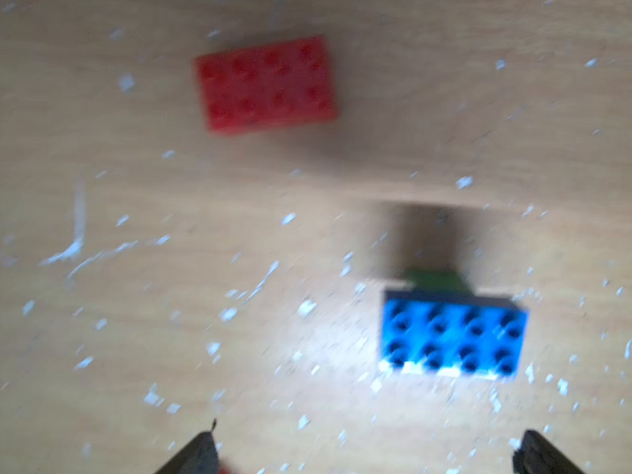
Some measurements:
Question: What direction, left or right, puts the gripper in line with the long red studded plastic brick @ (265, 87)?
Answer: left

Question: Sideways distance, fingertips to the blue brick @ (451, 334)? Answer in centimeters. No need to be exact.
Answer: 4 to the right

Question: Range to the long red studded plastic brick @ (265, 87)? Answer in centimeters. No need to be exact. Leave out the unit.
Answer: 15

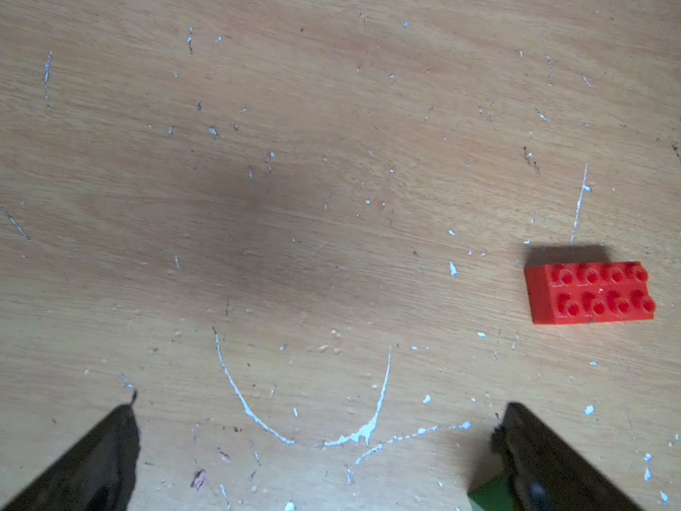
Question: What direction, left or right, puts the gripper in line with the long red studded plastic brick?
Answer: right

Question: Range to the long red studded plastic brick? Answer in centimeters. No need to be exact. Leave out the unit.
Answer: 22

